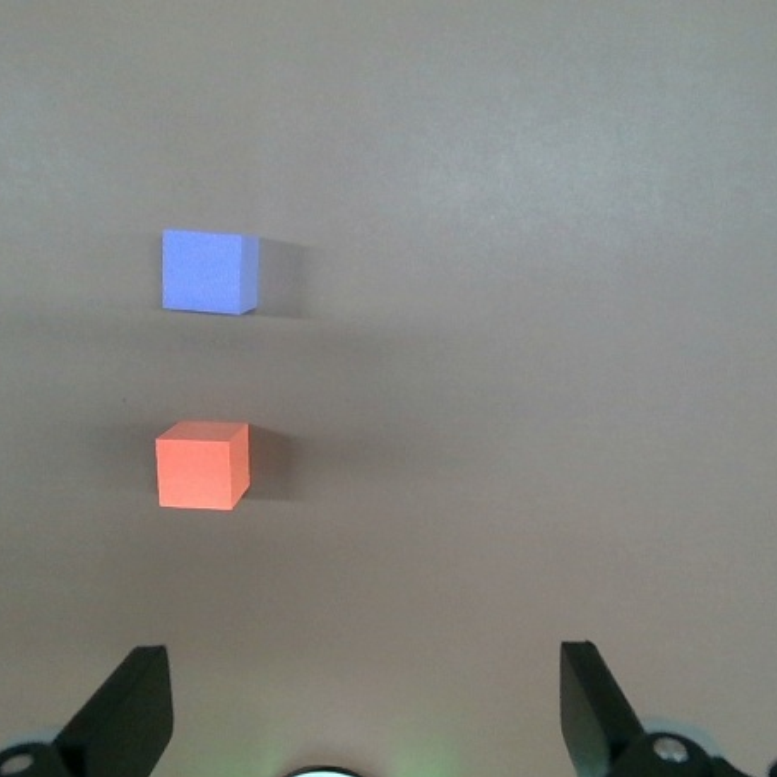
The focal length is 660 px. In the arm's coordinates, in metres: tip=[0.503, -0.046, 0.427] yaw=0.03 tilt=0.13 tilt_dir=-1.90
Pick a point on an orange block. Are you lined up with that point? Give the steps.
Orange block: pixel (202, 457)
Where the gripper would land: (415, 364)
Gap right in the image ≈ -0.172 m
Gap up in the image ≈ -0.067 m
Image right, in the arm's axes = (cos(yaw), sin(yaw)) = (cos(0.03), sin(0.03)) = (1.000, 0.030)
Image up, in the arm's axes = (-sin(yaw), cos(yaw)) = (-0.030, 1.000)
Move = gap right × image right + gap up × image up = -0.172 × (1.000, 0.030) + (-0.067) × (-0.030, 1.000) = (-0.170, -0.072) m
New position = tip + move = (0.503, -0.046) + (-0.170, -0.072) = (0.333, -0.118) m
Distance to move = √((-0.170)² + (-0.072)²) = 0.185 m
Lined up (within 0.02 m)? 0.185 ≥ 0.02, so no
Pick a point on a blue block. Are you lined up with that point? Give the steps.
Blue block: pixel (209, 269)
Where the gripper would land: (415, 364)
Gap right in the image ≈ -0.154 m
Gap up in the image ≈ 0.084 m
Image right, in the arm's axes = (cos(yaw), sin(yaw)) = (cos(0.03), sin(0.03)) = (1.000, 0.030)
Image up, in the arm's axes = (-sin(yaw), cos(yaw)) = (-0.030, 1.000)
Move = gap right × image right + gap up × image up = -0.154 × (1.000, 0.030) + 0.084 × (-0.030, 1.000) = (-0.157, 0.079) m
New position = tip + move = (0.503, -0.046) + (-0.157, 0.079) = (0.346, 0.033) m
Distance to move = √((-0.157)² + 0.079²) = 0.176 m
Lined up (within 0.02 m)? 0.176 ≥ 0.02, so no
